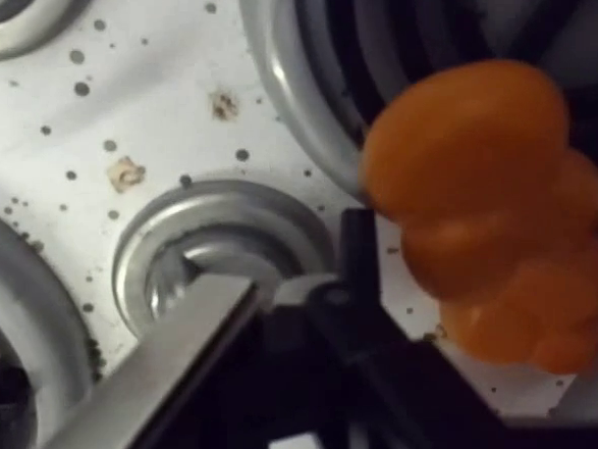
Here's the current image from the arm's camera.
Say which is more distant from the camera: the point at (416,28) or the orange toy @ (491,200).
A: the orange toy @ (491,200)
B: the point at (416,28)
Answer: B: the point at (416,28)
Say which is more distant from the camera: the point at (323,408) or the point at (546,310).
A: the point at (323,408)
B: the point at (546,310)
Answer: B: the point at (546,310)
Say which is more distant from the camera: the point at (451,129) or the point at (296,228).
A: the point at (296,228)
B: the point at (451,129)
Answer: A: the point at (296,228)
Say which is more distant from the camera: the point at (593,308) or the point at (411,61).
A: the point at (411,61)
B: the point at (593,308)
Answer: A: the point at (411,61)
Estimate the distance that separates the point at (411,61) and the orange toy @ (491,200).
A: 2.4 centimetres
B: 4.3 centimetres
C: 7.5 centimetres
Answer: B: 4.3 centimetres
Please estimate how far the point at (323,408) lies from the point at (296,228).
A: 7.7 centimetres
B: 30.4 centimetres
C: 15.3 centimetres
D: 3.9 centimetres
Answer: A: 7.7 centimetres
